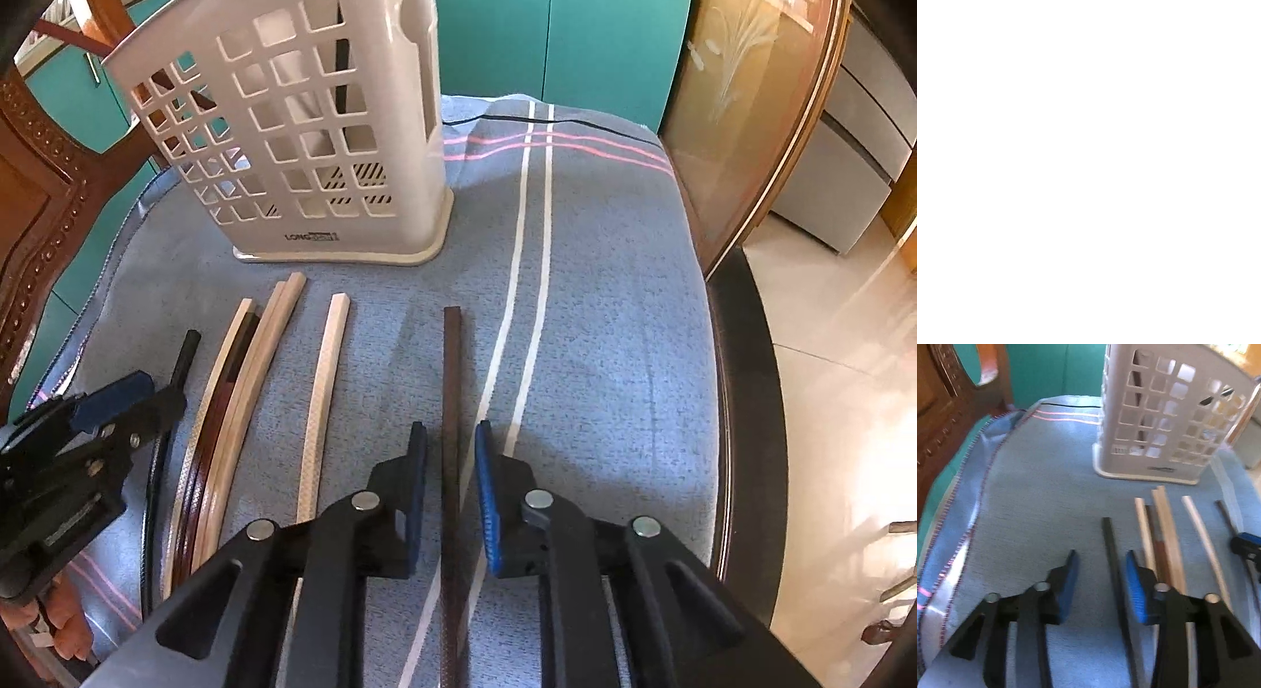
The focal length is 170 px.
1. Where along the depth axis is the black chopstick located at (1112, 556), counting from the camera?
around 12.8 cm
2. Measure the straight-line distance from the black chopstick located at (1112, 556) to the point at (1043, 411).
around 22.0 cm
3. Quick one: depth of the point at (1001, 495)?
around 13.7 cm
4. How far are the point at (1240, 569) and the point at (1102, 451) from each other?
around 19.3 cm
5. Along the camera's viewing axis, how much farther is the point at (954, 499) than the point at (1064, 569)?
around 3.5 cm
